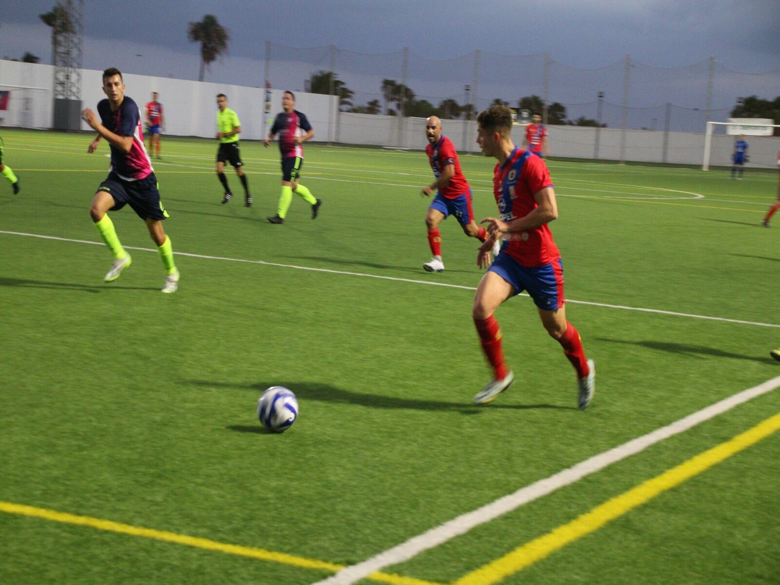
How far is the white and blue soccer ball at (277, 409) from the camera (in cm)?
504.7
